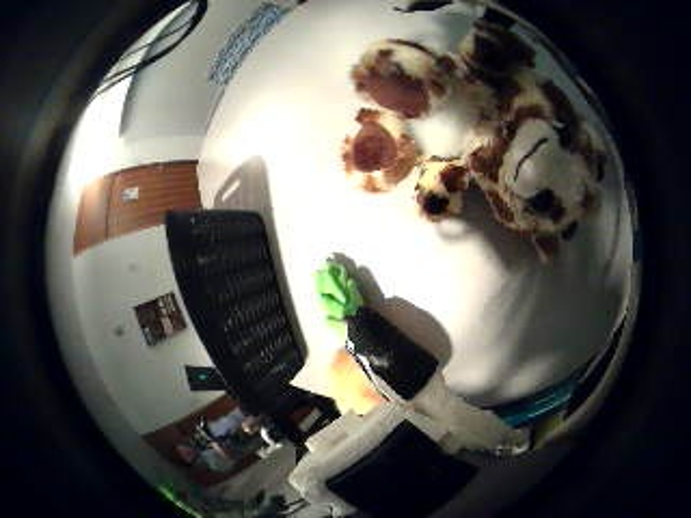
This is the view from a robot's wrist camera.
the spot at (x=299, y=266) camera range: 0.21 m.
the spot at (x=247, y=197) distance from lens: 0.25 m.
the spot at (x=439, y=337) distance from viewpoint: 0.13 m.
